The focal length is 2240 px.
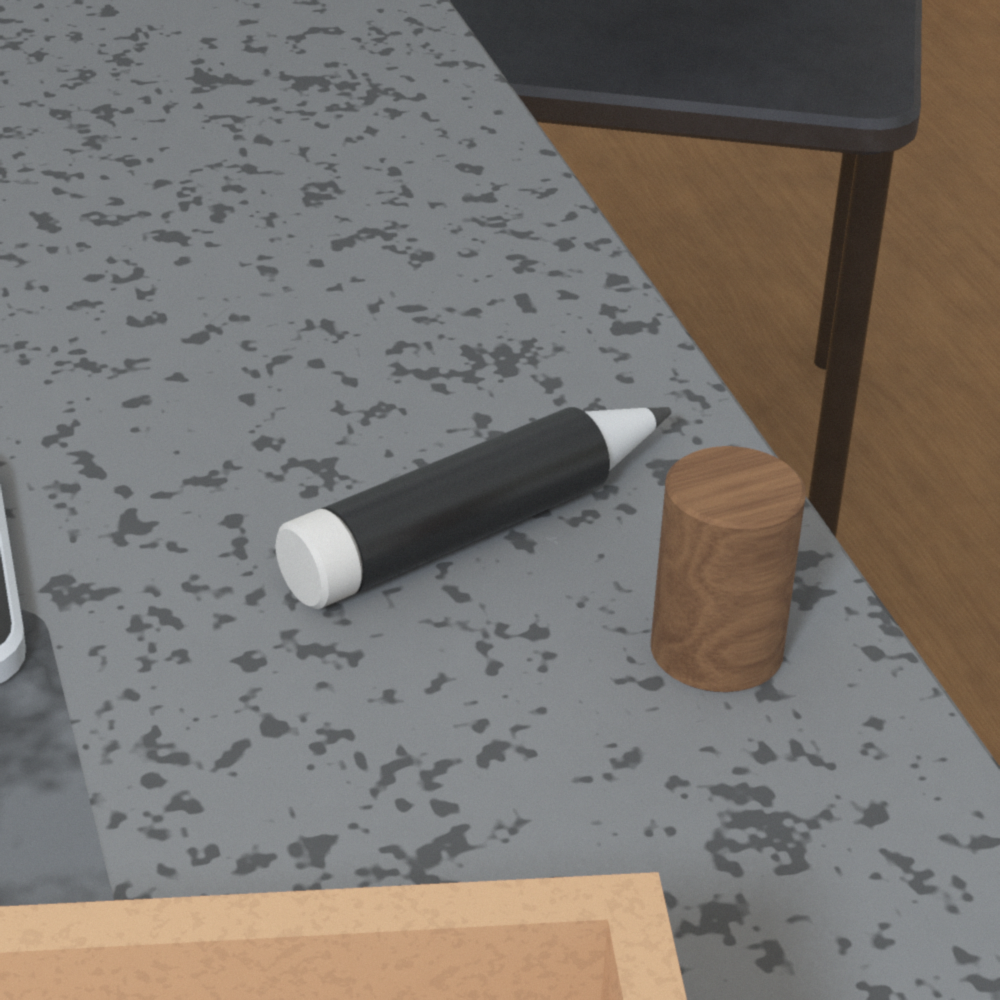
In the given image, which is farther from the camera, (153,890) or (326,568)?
(326,568)

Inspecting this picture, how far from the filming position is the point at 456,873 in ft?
1.273

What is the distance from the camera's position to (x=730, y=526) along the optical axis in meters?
0.405

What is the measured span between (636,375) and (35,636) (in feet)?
0.518

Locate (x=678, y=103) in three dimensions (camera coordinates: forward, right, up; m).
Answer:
(1.679, 0.134, 0.298)

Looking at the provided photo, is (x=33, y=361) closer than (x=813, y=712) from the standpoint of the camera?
No

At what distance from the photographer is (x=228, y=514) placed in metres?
0.470

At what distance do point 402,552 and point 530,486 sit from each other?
0.033 meters

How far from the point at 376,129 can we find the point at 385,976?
1.222 feet

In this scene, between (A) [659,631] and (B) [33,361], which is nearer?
(A) [659,631]

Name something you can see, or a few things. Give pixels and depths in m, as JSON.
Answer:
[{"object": "cylinder", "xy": [726, 567], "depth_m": 0.410}]

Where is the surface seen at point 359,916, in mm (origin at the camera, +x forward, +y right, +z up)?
(278, -17, -52)

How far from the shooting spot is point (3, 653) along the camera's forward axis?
42.0cm

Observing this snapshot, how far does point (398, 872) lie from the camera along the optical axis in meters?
0.388

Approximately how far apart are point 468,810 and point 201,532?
0.098 m

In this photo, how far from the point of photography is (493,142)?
0.612 m

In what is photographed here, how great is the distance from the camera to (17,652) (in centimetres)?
42.3

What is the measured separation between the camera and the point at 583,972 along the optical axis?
0.932 feet
